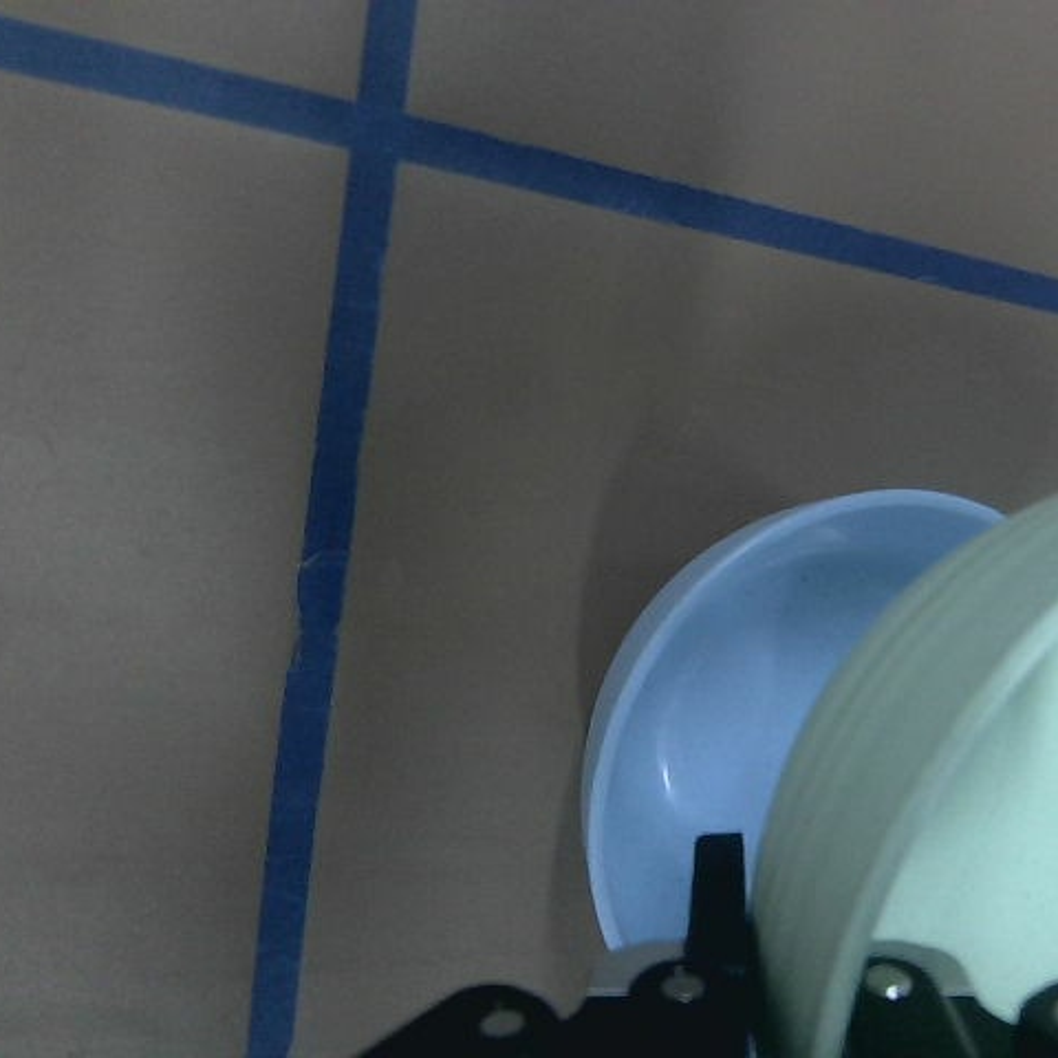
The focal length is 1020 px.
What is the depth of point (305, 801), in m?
0.234
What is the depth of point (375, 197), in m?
0.222
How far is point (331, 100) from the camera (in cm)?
21.6
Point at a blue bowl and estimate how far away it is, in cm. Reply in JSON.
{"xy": [721, 671], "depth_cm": 25.5}
